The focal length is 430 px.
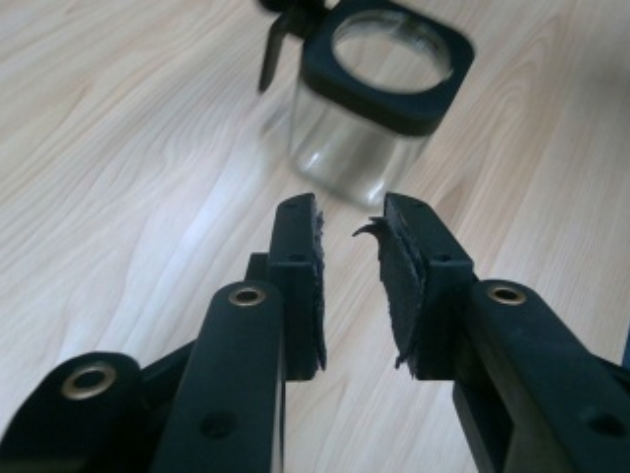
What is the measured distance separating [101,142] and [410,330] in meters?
0.237

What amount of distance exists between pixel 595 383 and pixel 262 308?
0.050 meters

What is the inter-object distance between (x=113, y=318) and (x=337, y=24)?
17.6 cm

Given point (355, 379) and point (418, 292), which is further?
point (355, 379)

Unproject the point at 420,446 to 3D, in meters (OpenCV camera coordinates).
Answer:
(0.049, 0.097, 0.197)

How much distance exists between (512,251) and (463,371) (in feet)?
0.661

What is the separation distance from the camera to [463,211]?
0.265m

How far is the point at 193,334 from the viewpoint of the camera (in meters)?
0.209

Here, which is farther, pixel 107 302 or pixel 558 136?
pixel 558 136

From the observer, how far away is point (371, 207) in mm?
258

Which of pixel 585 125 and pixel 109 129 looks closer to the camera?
pixel 109 129

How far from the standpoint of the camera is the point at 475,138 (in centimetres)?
29.6

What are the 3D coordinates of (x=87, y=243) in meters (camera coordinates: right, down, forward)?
(-0.119, 0.004, 0.224)

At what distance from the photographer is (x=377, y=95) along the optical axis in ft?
0.599

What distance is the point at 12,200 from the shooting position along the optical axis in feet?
0.755

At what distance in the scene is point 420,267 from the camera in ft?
0.273

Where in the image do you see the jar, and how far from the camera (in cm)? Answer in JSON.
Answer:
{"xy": [365, 148], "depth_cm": 21.5}

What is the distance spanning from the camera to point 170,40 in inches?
11.97
